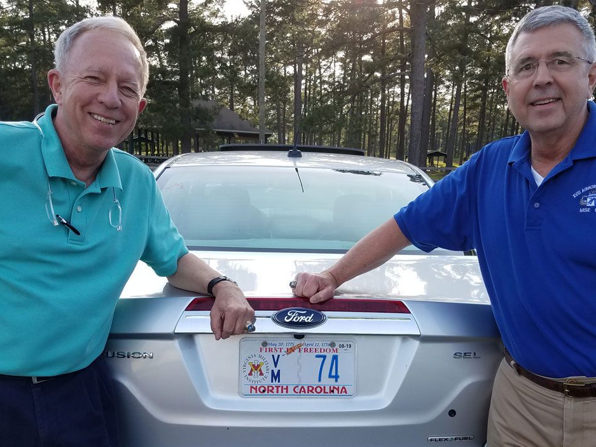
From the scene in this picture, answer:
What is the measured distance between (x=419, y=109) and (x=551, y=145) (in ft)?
60.5

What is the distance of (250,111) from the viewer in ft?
192

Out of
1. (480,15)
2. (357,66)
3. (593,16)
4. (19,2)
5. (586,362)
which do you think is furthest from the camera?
(19,2)

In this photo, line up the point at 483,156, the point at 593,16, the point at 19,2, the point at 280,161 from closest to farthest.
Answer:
1. the point at 483,156
2. the point at 280,161
3. the point at 593,16
4. the point at 19,2

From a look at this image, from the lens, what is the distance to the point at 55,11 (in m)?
36.6

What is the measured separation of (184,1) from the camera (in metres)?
26.4

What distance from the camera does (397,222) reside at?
7.41ft

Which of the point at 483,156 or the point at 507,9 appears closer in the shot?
the point at 483,156

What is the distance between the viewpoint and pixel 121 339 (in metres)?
1.81

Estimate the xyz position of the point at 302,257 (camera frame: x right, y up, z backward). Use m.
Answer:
(0.02, -0.15, -2.39)

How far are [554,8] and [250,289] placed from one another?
1474 millimetres

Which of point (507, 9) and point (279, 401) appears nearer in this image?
point (279, 401)

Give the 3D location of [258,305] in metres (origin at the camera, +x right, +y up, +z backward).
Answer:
(-0.13, -0.28, -1.84)

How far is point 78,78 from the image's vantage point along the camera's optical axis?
184 centimetres

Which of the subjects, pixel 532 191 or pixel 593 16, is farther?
pixel 593 16

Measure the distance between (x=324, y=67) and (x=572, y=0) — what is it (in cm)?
3992

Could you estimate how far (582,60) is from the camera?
1843 millimetres

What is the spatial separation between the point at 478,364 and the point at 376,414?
1.31 ft

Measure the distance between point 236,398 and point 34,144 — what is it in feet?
3.36

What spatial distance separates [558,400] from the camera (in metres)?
1.70

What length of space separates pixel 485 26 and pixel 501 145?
22.9 meters

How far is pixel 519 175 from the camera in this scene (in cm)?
186

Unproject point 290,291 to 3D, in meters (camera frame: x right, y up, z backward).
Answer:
(-0.03, -0.24, -1.94)
